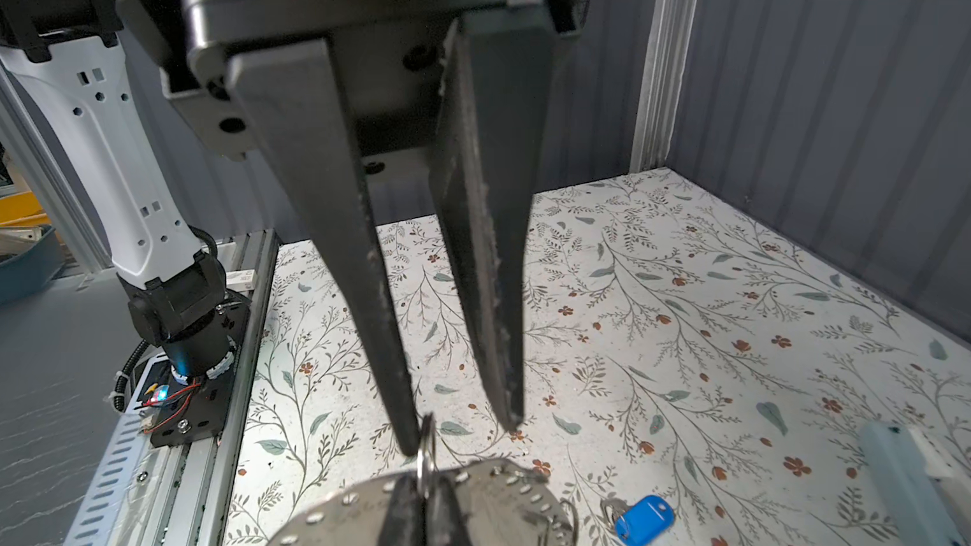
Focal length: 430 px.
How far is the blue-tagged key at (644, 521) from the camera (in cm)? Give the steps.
Actual size: about 4.6 cm
Edge pixels: (621, 540), (667, 503)
Size in the image = sqrt((667 - 621)^2 + (540 - 503)^2) = 59 px
Depth = focal length * actual size / size in the image = 430 * 4.6 / 59 = 33.5 cm
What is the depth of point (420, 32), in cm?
8.7
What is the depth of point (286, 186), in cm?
8.0
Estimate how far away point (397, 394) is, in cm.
8.6
